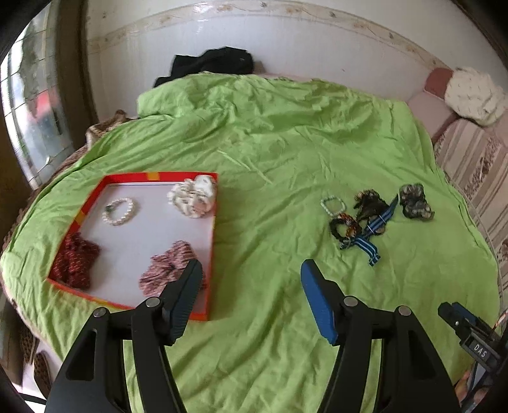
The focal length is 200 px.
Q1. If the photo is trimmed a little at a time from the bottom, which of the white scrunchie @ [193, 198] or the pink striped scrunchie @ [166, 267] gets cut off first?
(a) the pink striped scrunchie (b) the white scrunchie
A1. (a)

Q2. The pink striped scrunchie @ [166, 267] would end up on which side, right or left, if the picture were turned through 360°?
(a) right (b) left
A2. (b)

